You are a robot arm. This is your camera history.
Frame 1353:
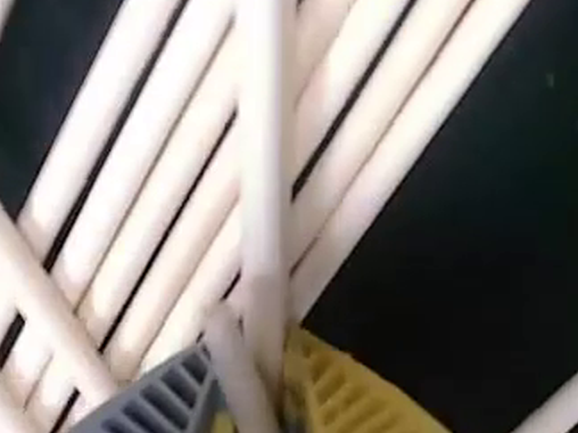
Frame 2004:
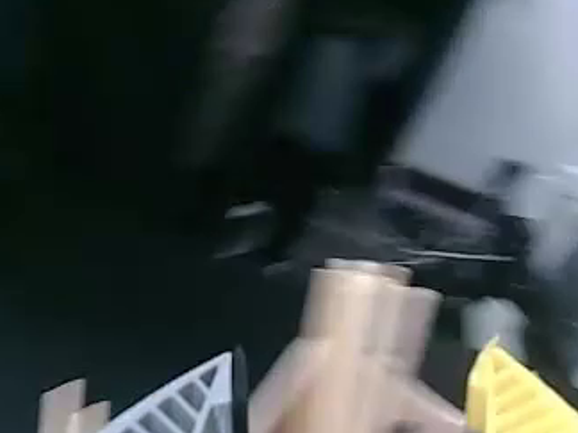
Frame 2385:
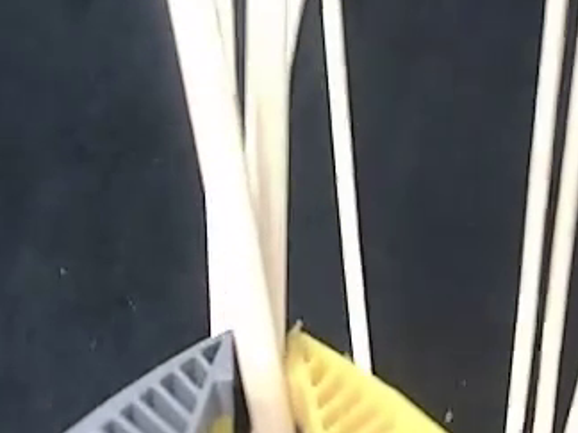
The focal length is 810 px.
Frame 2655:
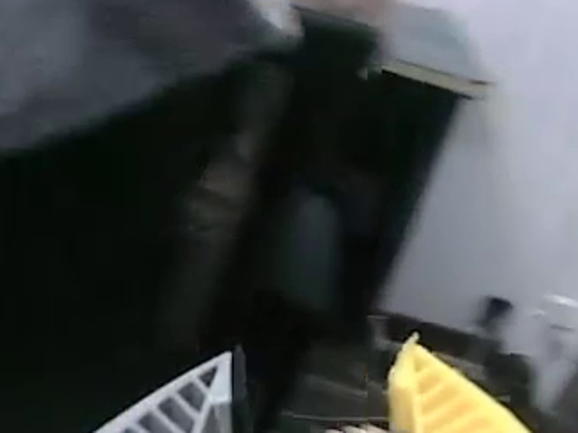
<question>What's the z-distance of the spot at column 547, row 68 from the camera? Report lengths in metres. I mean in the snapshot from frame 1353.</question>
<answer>0.107 m</answer>
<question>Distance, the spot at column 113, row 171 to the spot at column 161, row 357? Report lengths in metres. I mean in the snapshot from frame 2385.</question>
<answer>0.067 m</answer>
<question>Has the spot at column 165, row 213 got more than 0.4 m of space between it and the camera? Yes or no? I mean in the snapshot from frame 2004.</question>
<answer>yes</answer>
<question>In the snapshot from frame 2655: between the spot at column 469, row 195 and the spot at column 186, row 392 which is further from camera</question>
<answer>the spot at column 469, row 195</answer>
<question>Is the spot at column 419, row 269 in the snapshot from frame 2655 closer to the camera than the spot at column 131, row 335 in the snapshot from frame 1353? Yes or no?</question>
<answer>no</answer>
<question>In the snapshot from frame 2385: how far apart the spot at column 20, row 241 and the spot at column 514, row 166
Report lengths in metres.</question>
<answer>0.175 m</answer>
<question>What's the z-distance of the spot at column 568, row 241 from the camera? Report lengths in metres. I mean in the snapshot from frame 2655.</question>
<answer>1.578 m</answer>
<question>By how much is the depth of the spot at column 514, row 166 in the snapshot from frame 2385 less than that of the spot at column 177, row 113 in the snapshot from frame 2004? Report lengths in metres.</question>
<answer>0.357 m</answer>
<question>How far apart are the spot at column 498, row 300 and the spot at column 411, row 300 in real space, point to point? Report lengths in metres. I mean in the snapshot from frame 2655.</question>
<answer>0.183 m</answer>
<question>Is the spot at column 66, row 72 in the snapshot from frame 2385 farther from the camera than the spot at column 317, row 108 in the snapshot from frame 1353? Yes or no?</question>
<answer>yes</answer>
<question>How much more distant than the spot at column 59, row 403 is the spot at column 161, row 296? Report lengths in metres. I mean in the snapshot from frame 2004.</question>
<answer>0.067 m</answer>
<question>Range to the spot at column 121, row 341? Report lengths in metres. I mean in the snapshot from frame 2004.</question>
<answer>0.417 m</answer>
